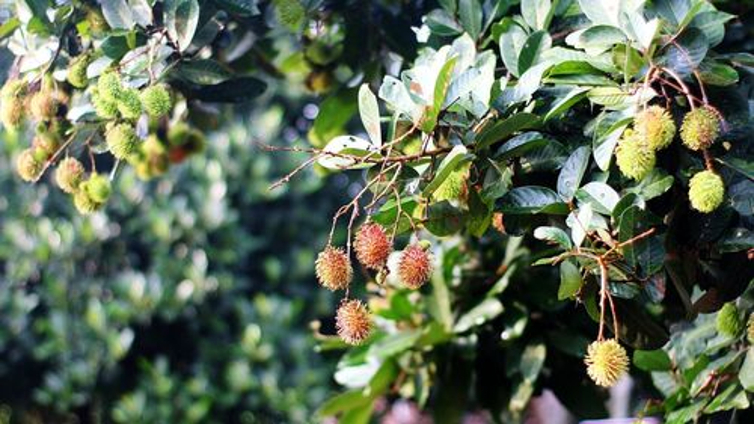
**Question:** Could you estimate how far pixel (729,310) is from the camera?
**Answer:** Depth: 6.6 ft.

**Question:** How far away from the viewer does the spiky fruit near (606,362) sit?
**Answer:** 6.0 ft or so.

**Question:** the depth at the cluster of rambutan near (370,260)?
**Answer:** I'd say 6.0 ft.

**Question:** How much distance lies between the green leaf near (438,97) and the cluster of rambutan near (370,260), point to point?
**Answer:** They're about 0.6 ft apart.

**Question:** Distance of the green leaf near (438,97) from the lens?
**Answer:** Somewhere near 6.0 ft.

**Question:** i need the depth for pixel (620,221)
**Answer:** The camera is 6.1 ft from pixel (620,221).

